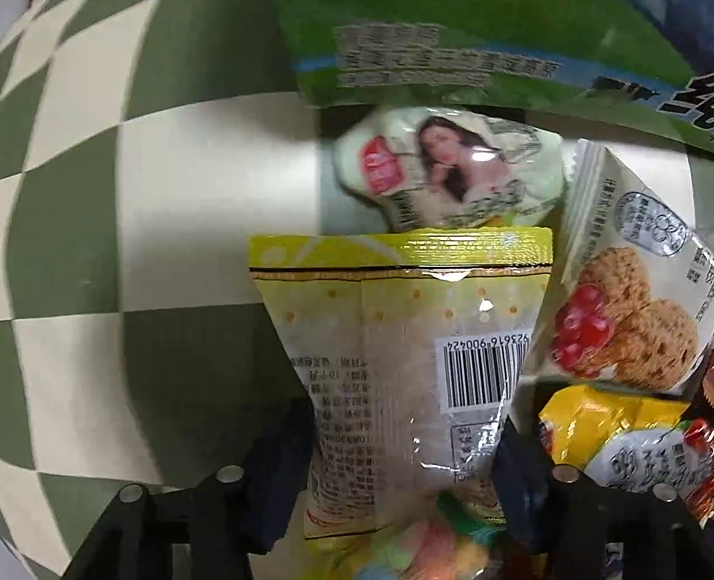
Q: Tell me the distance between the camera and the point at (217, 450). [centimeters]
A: 9.8 centimetres.
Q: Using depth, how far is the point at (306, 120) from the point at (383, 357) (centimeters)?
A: 7.3 centimetres.
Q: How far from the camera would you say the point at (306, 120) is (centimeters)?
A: 9.9 centimetres.
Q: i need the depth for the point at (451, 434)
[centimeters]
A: 8.4 centimetres.
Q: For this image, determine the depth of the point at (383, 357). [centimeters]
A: 8.3 centimetres.
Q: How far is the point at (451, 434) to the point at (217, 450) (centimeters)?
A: 7.1 centimetres.
